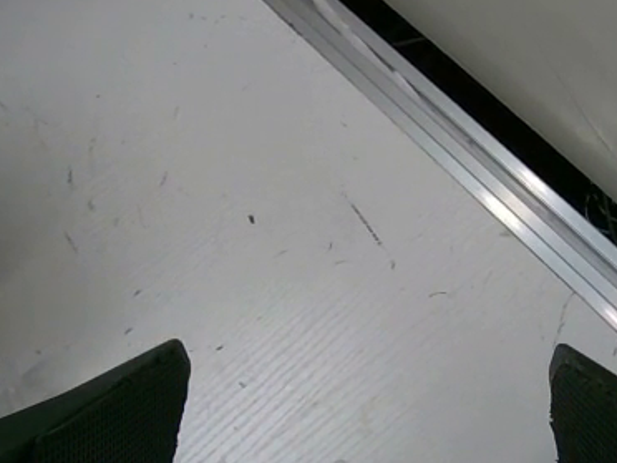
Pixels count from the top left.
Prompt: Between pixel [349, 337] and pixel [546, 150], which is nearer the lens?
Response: Pixel [349, 337] is nearer the lens.

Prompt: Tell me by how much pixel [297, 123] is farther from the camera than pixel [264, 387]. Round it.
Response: It's 6 cm farther away.

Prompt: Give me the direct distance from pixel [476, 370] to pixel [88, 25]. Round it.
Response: Approximately 34 cm.

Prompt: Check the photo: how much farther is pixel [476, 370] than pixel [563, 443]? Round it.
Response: The gap is 19 cm.

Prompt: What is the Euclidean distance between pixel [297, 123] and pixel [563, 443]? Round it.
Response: Roughly 30 cm.

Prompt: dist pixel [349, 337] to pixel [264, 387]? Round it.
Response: approx 5 cm

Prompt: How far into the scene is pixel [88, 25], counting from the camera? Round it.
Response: Roughly 47 cm.

